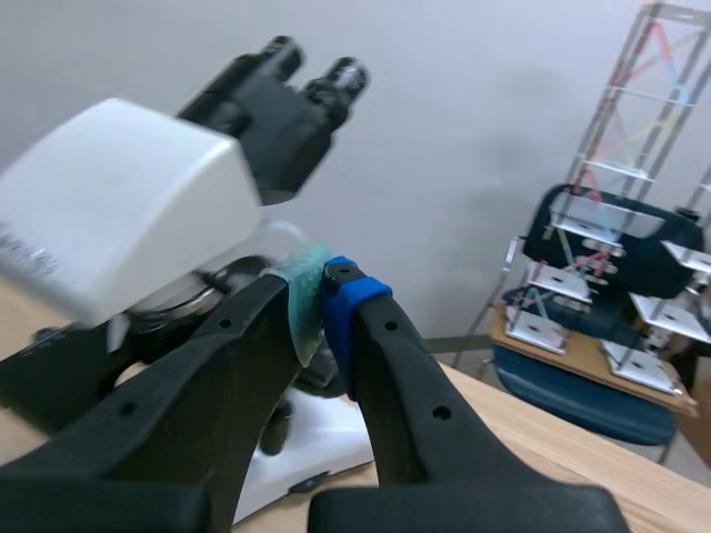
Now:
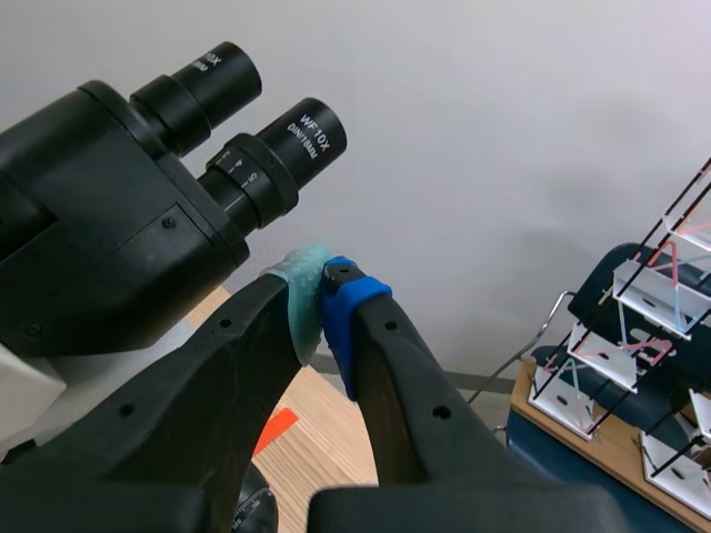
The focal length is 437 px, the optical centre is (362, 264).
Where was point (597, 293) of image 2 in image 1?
[540, 230]
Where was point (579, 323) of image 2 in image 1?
[532, 261]
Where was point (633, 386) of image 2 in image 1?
[587, 298]
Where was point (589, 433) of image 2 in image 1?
[560, 348]
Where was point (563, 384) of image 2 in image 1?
[532, 316]
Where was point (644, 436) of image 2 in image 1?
[605, 342]
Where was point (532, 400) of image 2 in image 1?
[509, 332]
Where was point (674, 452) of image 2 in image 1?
[630, 349]
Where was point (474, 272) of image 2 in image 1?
[434, 240]
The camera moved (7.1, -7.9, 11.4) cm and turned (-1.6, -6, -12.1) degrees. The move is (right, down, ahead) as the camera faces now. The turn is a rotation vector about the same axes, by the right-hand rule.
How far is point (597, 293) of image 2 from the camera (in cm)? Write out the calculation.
In image 1: (540, 230)
Lens distortion: small
Without the rotation = (540, 230) rotated by (1.6, 6, 12.1) degrees = (601, 261)
Parallax in y = 261 − 293 = -32 px
Pixels from centre = 261 − 264 = -3 px
Depth = (focal length × move down − pixels from centre × move ahead) / parallax = (437 × (-7.9) − (-3) × 11.4) / (-32) = (-3452.3 − (-34.2)) / (-32) = -3418.1 / (-32) = 106.8 cm
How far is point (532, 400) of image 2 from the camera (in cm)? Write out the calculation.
In image 1: (509, 332)
Lens distortion: small
Without the rotation = (509, 332) rotated by (1.6, 6, 12.1) degrees = (544, 357)
Parallax in y = 357 − 400 = -43 px
Pixels from centre = 357 − 264 = 93 px
Depth = (focal length × move down − pixels from centre × move ahead) / parallax = (437 × (-7.9) − 93 × 11.4) / (-43) = (-3452.3 − 1060.2) / (-43) = -4512.5 / (-43) = 104.9 cm
